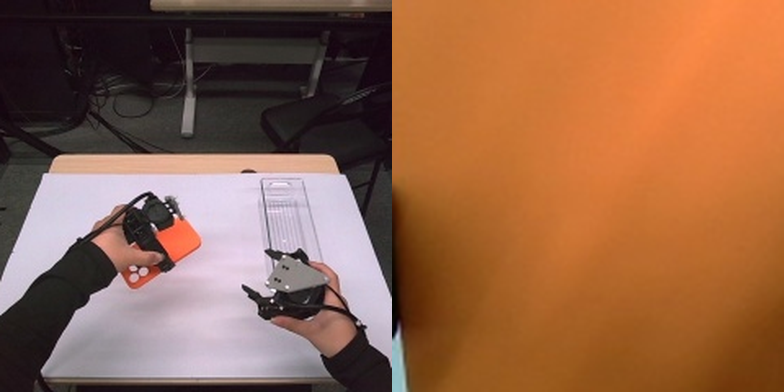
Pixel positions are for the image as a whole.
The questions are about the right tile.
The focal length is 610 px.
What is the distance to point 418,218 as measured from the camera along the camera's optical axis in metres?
0.086

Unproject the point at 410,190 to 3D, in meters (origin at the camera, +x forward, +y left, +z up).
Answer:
(0.086, 0.025, 0.001)

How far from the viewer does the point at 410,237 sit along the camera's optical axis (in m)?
0.087

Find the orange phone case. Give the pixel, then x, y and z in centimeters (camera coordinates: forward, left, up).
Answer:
[638, 184], at (8.5, -0.7, 0.2)

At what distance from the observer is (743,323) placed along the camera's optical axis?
0.090 meters

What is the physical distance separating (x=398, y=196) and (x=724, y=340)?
0.171 feet

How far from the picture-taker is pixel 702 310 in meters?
0.089

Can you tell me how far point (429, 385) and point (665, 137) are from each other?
0.051 metres

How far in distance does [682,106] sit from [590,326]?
35 mm

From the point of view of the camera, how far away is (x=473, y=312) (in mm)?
89

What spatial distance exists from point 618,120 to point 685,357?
0.121ft

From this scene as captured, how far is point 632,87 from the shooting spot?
82 millimetres

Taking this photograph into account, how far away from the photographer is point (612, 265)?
88 millimetres

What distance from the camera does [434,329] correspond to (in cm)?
8.9

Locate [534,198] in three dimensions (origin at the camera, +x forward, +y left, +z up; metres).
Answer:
(0.085, 0.007, 0.000)
